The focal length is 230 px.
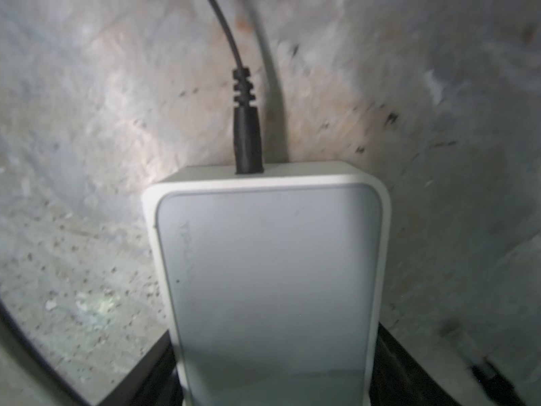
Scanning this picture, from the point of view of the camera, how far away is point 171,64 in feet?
0.239

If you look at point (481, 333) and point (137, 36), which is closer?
point (137, 36)

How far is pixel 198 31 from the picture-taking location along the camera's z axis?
0.070 meters

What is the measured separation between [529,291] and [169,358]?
6.17 inches

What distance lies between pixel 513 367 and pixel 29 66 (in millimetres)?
243

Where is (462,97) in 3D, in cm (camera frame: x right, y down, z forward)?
(6.7, -3.5, 7.8)

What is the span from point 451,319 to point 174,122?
0.145 metres

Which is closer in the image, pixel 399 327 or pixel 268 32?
pixel 268 32

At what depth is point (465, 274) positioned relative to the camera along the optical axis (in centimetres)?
10.0

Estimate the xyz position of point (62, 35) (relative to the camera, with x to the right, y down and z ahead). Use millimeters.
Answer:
(-63, -47, 70)

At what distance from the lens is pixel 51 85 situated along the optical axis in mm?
74

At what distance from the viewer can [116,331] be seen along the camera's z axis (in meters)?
0.104

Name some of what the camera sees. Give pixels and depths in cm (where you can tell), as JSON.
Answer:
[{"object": "white switch", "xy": [268, 274]}, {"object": "black plug", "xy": [246, 140], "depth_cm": 6.5}]

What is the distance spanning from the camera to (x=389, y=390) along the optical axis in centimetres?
6.1

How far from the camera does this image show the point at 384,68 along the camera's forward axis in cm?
7.5

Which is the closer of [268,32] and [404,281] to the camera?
[268,32]

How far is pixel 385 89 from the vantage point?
0.076 meters

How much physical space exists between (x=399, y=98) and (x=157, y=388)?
0.117 m
